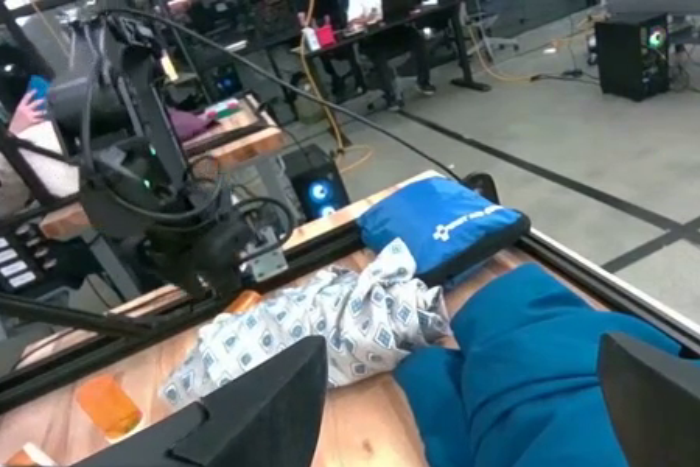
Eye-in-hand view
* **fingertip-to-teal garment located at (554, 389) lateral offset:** Right: 7.6 cm
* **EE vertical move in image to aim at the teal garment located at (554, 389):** Down
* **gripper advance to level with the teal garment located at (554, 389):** 20.1 cm
